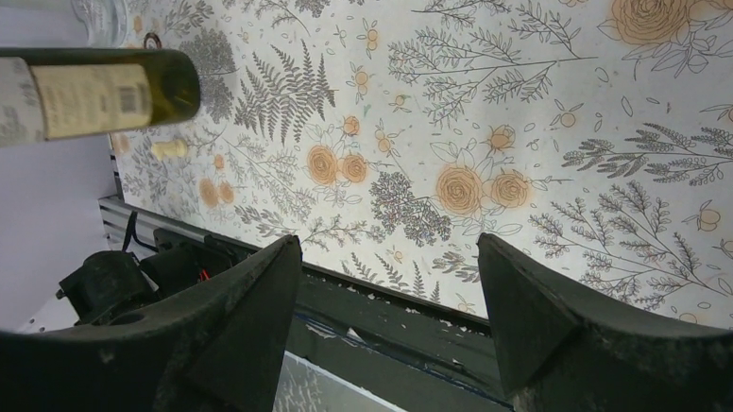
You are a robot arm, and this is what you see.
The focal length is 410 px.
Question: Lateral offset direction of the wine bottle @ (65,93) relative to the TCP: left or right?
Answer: left

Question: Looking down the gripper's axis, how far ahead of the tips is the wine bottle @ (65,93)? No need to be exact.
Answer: 17 centimetres

